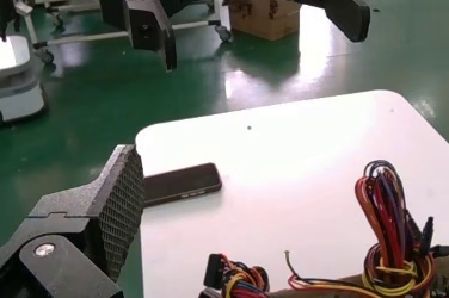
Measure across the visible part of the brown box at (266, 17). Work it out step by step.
Actual span ≈ 44.9 cm
Opposite edges: (229, 9), (299, 25)
Span in pixels = √((299 - 229)² + (25 - 9)²) = 72 px
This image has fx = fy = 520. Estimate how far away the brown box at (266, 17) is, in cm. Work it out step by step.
Distance from the camera = focal length × actual span / span in pixels = 520 × 44.9 / 72 = 324.3 cm
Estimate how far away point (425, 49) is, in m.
3.10
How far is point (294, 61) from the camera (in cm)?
298.4
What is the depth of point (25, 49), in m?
2.38
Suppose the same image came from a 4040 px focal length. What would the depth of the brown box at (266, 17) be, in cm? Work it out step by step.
Distance from the camera = focal length × actual span / span in pixels = 4040 × 44.9 / 72 = 2519.4 cm
